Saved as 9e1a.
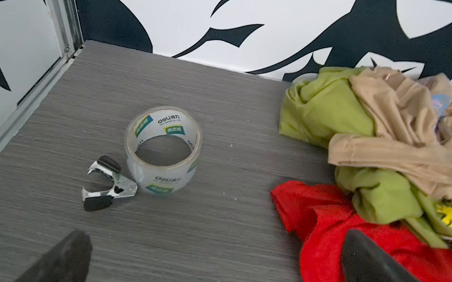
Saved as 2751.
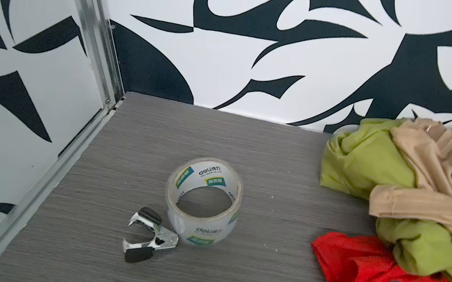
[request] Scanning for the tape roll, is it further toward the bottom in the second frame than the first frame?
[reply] yes
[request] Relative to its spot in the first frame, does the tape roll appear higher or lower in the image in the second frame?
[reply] lower
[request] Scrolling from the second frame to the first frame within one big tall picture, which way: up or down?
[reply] down
